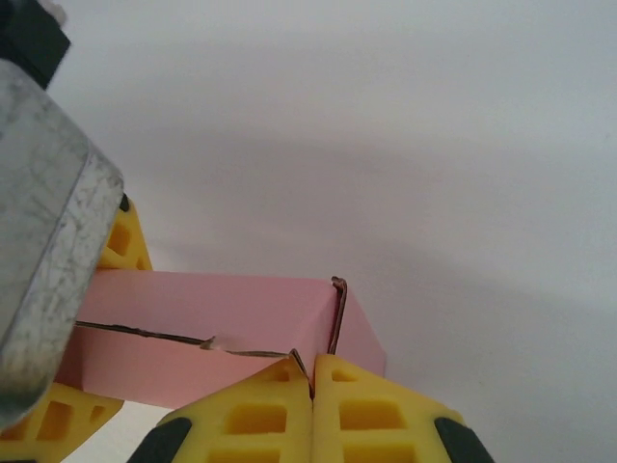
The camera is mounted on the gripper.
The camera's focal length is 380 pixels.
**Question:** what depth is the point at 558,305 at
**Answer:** 6.8 inches

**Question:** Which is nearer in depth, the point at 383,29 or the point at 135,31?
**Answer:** the point at 383,29

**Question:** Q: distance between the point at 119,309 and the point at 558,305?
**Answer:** 7.2 inches

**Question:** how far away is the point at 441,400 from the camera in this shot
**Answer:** 6.6 inches

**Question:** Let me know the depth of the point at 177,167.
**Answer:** 11.6 inches

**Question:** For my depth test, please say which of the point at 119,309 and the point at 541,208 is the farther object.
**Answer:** the point at 541,208

